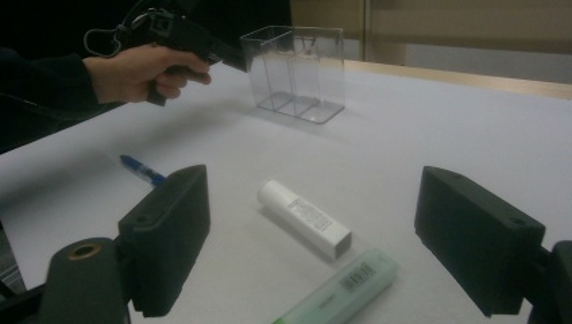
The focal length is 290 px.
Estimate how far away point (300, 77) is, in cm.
35.5
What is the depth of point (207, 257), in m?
0.234
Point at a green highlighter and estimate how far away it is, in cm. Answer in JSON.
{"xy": [337, 289], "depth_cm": 18.0}
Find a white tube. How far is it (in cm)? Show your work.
Pixel: (306, 218)
Opposite edges: (295, 229), (313, 205)
Size in the image = sqrt((313 - 295)^2 + (229 - 205)^2) = 30 px
Physical size: about 2.3 cm
Distance from the camera = focal length * physical size / size in the image = 290 * 2.3 / 30 = 22.2 cm
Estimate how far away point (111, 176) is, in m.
0.349
